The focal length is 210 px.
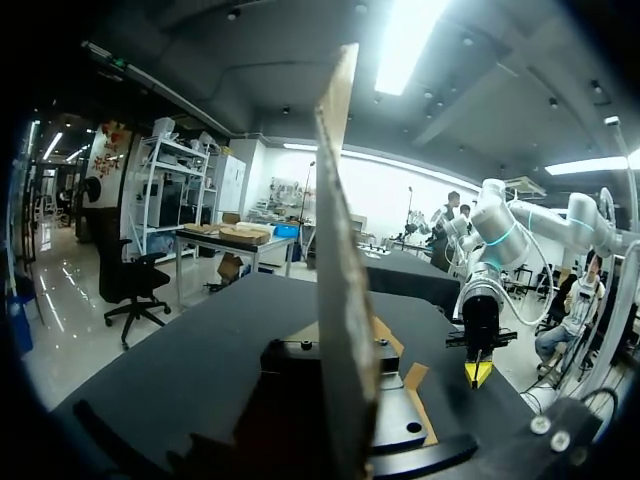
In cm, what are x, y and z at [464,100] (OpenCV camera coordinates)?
(180.7, -196.2, 185.1)

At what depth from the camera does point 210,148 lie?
115.06 inches

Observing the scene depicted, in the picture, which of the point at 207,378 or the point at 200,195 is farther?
the point at 200,195

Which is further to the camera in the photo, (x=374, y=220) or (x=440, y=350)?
(x=374, y=220)

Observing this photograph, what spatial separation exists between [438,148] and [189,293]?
5407 mm

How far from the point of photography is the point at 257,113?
398.0cm

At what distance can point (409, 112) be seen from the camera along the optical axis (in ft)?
10.470

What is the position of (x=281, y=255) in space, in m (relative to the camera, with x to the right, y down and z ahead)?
(-0.854, 0.150, 3.699)

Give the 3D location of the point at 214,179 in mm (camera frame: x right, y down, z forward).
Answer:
(-2077, -1225, 3262)

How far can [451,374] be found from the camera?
0.304 m

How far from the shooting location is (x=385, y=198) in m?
4.774

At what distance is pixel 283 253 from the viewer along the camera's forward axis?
372.4cm

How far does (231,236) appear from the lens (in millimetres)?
1316

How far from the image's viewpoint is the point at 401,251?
2.138 meters

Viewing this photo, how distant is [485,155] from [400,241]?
3274 mm

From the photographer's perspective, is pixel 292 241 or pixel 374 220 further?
pixel 374 220

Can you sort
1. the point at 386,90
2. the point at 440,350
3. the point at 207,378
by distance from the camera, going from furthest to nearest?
the point at 386,90 → the point at 440,350 → the point at 207,378

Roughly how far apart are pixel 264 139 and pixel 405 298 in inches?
186.26

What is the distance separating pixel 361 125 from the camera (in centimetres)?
407.6

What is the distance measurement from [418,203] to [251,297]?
5.005 m

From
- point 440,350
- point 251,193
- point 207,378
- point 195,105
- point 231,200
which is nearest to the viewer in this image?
point 207,378

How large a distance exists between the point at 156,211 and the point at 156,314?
1371mm

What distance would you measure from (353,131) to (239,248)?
13.009 feet
